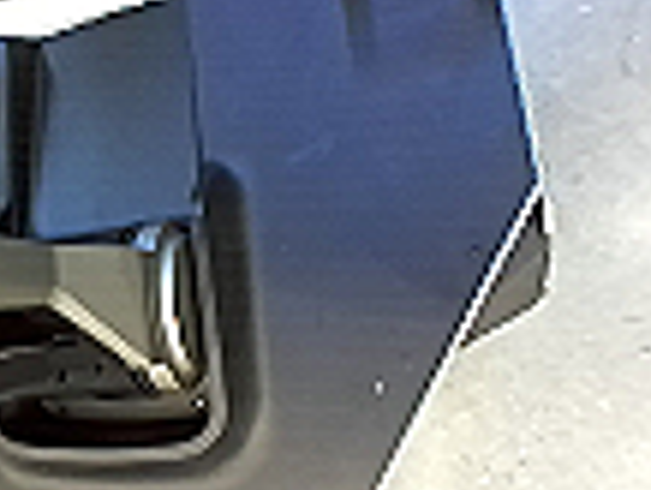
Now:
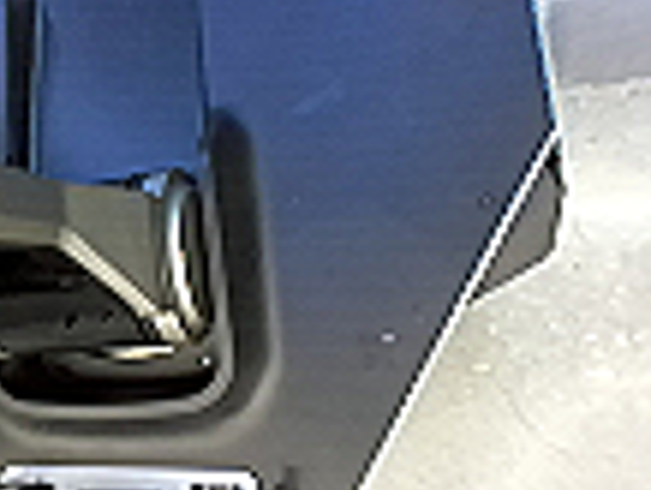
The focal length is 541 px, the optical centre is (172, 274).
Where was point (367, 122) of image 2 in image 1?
[356, 173]
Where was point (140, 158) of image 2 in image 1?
[136, 206]
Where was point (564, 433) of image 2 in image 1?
[566, 473]
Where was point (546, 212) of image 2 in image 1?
[534, 259]
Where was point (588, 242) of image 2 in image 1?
[584, 280]
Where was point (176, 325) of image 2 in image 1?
[169, 377]
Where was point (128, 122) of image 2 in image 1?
[126, 169]
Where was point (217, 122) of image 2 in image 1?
[211, 172]
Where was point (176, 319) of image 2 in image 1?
[169, 372]
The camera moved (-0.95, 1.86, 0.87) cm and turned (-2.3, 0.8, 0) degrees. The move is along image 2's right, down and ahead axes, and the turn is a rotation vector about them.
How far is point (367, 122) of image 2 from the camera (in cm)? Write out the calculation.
Match in image 1: (356, 173)
Lens distortion: small
Corrected for the turn = (356, 173) rotated by (2.3, -0.8, 0) degrees = (349, 151)
Shift in y = 151 - 122 = 29 px
Pixels from centre = 151 - 274 = -123 px
Depth = (focal length · move down - pixels from centre · move ahead) / shift = (541 · 1.86 - (-123) · 0.87) / 29 = (1006.26 - (-107.01)) / 29 = 1113.27 / 29 = 38.4 cm
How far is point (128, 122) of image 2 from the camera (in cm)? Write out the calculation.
Match in image 1: (126, 169)
Lens distortion: small
Corrected for the turn = (126, 169) rotated by (2.3, -0.8, 0) degrees = (118, 146)
Shift in y = 146 - 122 = 24 px
Pixels from centre = 146 - 274 = -128 px
Depth = (focal length · move down - pixels from centre · move ahead) / shift = (541 · 1.86 - (-128) · 0.87) / 24 = (1006.26 - (-111.36)) / 24 = 1117.62 / 24 = 46.6 cm
